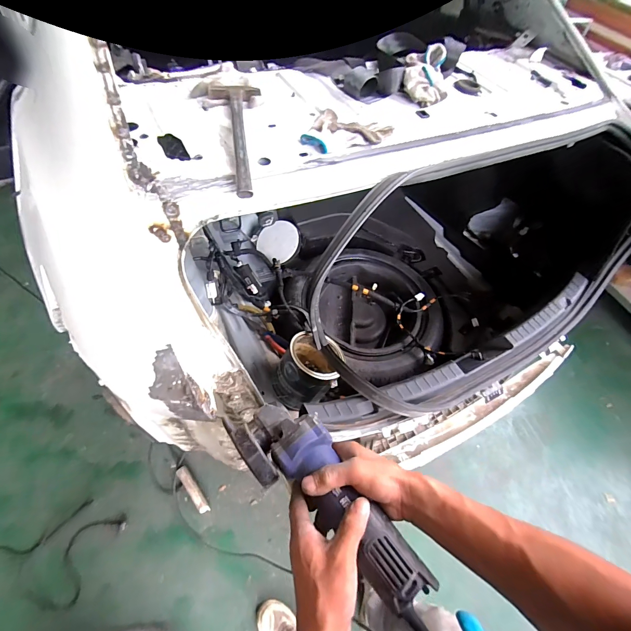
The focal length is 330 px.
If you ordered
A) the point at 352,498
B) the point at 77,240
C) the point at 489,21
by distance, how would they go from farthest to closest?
the point at 489,21 → the point at 77,240 → the point at 352,498

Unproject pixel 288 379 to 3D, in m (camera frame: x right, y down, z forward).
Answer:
(-0.072, 0.168, 0.879)

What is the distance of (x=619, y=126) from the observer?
0.941 metres

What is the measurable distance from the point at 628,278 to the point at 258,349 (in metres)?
2.322

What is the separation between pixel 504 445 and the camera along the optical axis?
1424 millimetres

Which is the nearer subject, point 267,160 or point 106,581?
point 267,160

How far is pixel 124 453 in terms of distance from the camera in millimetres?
1257

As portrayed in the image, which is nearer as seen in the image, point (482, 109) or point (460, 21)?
point (482, 109)

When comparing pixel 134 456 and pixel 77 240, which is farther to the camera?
pixel 134 456

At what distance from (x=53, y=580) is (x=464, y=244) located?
1895 mm

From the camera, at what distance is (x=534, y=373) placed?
106.2cm

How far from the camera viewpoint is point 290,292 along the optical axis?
3.782ft

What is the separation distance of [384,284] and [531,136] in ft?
2.068

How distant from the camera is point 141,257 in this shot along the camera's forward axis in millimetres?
505

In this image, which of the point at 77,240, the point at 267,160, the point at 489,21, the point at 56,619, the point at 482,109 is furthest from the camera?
the point at 489,21

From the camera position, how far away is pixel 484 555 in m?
0.326

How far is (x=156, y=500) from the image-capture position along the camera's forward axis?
1199mm

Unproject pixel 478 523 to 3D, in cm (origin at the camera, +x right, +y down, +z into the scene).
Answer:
(16.3, 20.8, 33.3)

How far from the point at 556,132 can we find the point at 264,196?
68.3 centimetres

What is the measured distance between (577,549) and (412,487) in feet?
0.490

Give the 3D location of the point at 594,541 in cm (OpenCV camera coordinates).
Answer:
(103.6, 83.9, 123.3)

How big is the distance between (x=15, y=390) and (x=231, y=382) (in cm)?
155.3

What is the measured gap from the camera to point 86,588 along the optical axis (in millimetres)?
1053
